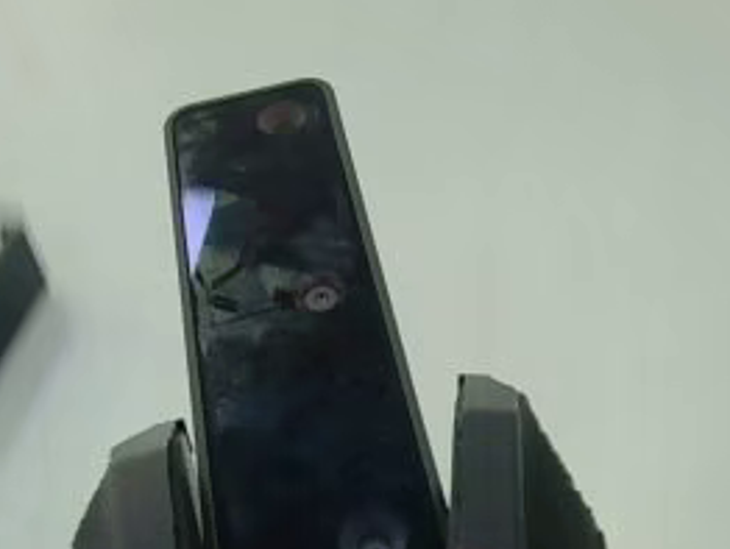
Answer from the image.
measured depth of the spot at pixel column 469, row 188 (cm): 25
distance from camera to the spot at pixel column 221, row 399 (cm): 11
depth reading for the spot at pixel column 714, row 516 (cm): 16
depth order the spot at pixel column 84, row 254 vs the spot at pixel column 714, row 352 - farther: spot at pixel column 84, row 254
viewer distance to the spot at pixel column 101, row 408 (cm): 19
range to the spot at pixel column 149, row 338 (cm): 21
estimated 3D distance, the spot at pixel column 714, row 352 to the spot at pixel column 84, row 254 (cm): 17
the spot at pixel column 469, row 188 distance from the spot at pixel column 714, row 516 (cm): 12
